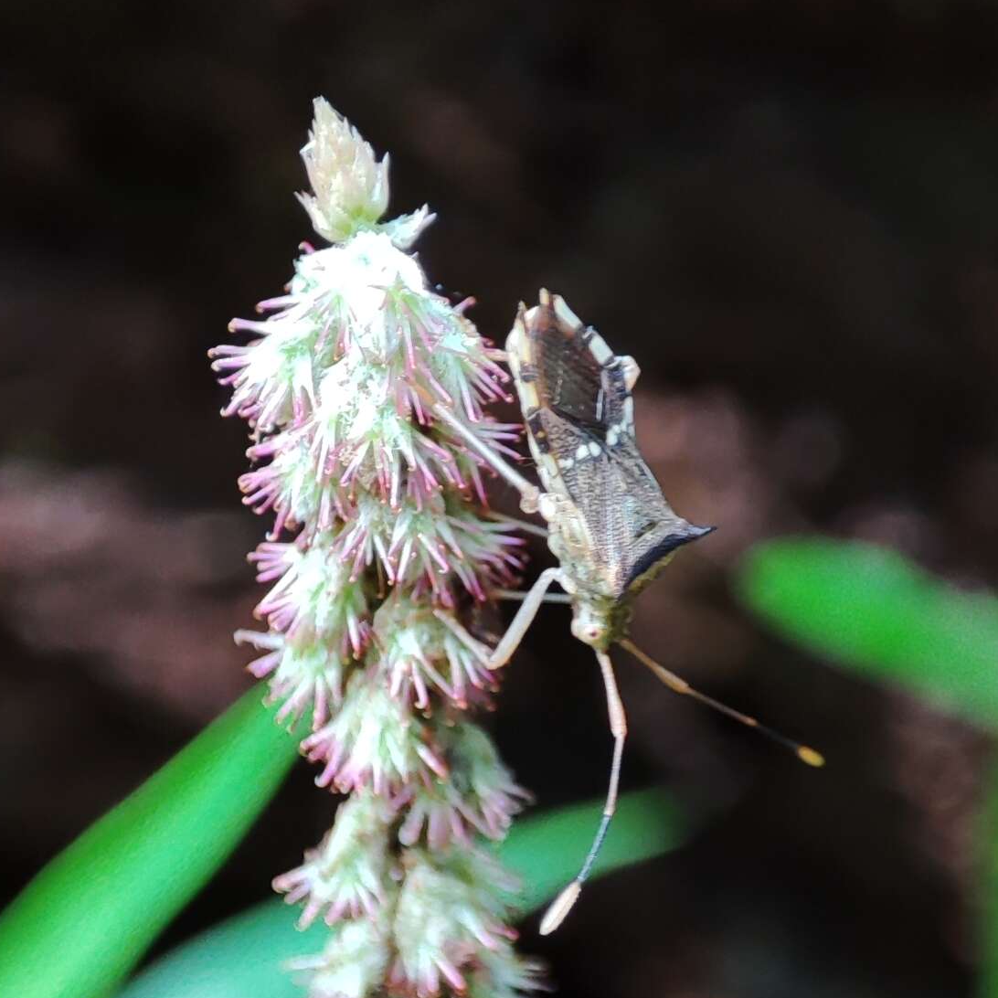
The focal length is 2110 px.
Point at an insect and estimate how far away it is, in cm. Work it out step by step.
Location: (595, 514)
Edge pixels: (556, 296), (567, 914)
Span in pixels = sqrt((567 - 556)^2 + (914 - 296)^2) = 618 px
Physical span ≈ 2.0 cm
Distance from the camera = focal length * physical span / span in pixels = 2110 * 2.0 / 618 = 6.8 cm
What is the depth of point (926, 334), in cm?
11.8
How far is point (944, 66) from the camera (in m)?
0.113
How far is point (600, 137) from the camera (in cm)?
11.7
